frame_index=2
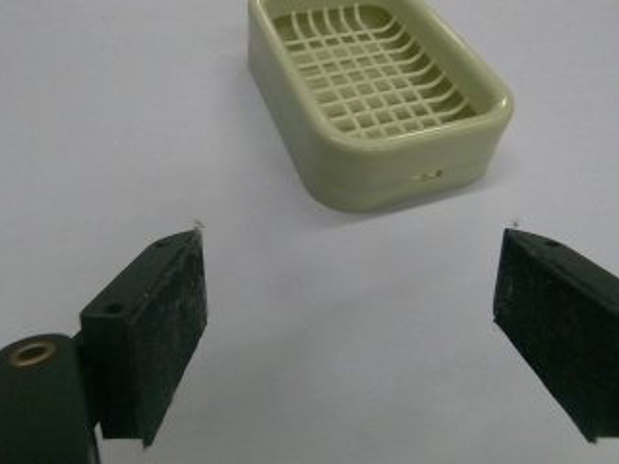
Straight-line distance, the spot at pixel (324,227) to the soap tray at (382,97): 0.07 m.
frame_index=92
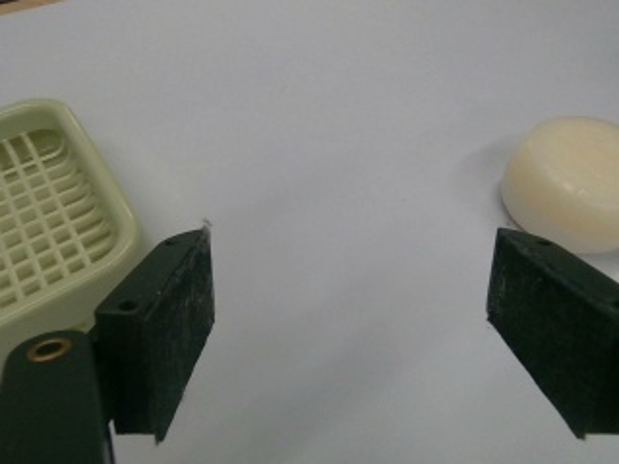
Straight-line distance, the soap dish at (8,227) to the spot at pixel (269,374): 0.13 m.
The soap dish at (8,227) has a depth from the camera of 0.18 m.
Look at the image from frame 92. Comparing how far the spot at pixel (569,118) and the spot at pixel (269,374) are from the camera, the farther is the spot at pixel (569,118).
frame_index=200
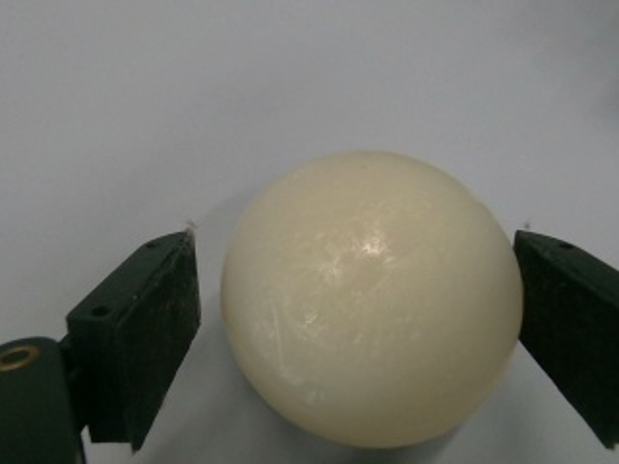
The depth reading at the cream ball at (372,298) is 0.08 m.
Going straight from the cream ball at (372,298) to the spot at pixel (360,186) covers 0.03 m.
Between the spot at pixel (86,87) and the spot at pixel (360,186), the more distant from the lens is the spot at pixel (86,87).
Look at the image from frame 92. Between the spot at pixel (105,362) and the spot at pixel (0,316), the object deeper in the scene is the spot at pixel (0,316).
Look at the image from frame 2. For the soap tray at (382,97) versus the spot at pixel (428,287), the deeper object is the soap tray at (382,97).
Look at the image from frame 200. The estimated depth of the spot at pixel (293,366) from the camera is 0.08 m.
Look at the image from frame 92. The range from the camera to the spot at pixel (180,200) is 0.21 m.
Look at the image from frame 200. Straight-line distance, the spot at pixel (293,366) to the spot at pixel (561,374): 0.05 m.
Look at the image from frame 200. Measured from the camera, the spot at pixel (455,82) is 0.16 m away.
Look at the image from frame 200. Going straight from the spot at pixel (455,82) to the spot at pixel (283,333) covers 0.12 m.
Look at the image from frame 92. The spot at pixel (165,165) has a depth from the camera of 0.23 m.
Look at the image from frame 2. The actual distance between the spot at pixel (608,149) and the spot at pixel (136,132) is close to 0.22 m.
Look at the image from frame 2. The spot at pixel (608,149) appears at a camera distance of 0.20 m.
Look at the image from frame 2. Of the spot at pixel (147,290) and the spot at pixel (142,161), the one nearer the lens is the spot at pixel (147,290).
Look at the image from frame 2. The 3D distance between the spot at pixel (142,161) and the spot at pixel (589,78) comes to 0.24 m.
